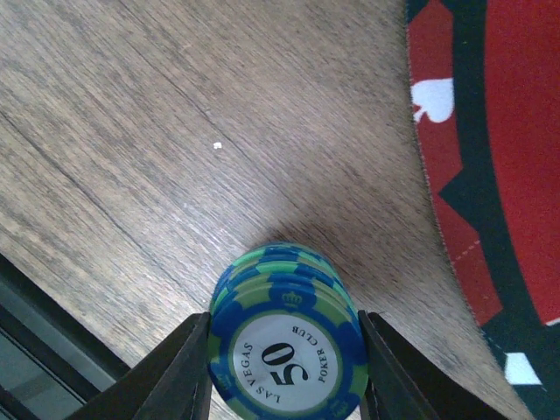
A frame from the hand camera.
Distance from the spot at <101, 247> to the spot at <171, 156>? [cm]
~4.5 cm.

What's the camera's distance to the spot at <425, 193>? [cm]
~11.2 cm.

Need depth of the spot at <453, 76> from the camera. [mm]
~104 mm.

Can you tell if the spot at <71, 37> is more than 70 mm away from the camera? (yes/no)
Yes.

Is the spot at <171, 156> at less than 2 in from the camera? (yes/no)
No.

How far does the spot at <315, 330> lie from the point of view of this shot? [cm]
~8.4 cm.

